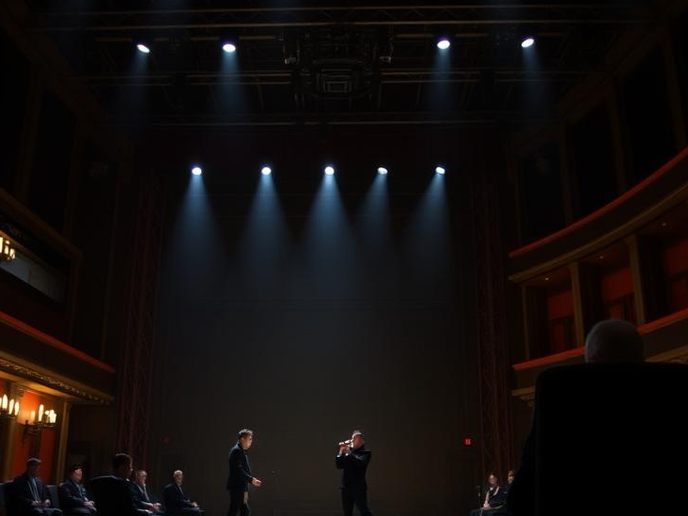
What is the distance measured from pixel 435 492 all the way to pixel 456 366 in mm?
2717

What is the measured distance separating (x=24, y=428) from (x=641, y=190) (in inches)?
457

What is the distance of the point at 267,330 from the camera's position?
50.1 feet

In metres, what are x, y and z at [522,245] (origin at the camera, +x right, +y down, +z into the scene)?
(3.82, -0.26, 14.51)

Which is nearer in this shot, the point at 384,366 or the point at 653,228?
the point at 653,228

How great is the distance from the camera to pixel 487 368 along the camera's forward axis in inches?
551

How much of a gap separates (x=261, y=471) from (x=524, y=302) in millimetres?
6581

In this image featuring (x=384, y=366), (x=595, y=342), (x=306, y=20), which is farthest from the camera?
(x=384, y=366)

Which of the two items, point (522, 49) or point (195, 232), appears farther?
point (195, 232)

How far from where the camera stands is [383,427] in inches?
566

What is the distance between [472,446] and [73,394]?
7936mm

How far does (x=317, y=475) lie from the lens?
45.9ft

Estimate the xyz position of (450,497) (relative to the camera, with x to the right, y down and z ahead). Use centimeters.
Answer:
(220, 493, 1368)

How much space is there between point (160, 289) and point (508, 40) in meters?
8.75

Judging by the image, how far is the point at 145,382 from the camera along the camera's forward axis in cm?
1398

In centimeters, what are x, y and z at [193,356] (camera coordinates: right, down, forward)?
(-334, 220, 1507)

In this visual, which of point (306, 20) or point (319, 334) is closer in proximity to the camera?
point (306, 20)

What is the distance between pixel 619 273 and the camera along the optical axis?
43.6ft

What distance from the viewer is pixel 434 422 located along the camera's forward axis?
565 inches

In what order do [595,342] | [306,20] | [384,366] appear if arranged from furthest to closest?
[384,366]
[306,20]
[595,342]

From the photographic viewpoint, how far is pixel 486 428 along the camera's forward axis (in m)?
13.6

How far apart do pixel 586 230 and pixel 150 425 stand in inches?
375

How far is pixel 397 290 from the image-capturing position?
1549cm
